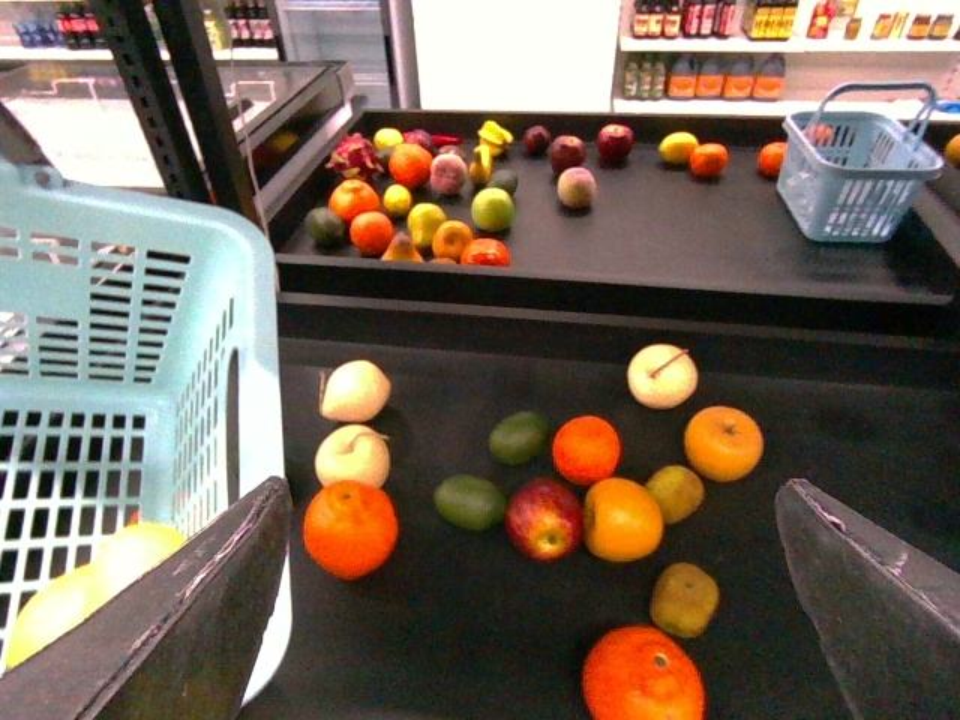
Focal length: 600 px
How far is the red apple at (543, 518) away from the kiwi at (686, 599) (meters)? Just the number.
0.153

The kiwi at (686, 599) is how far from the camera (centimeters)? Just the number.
56.3

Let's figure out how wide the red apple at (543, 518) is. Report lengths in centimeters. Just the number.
8.0

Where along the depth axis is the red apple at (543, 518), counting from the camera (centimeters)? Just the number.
61.0

